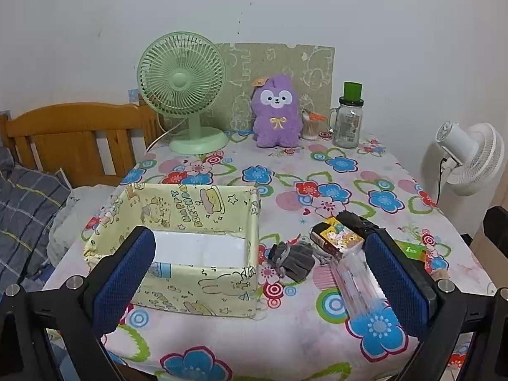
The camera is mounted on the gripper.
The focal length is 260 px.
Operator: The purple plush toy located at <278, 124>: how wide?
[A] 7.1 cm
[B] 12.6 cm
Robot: B
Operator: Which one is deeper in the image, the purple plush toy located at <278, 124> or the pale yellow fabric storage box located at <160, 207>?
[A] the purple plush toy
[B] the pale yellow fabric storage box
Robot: A
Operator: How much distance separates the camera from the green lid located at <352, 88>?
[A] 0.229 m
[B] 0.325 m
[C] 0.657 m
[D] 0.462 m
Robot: C
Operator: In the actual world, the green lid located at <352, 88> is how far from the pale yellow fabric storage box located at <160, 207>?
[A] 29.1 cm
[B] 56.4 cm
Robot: B
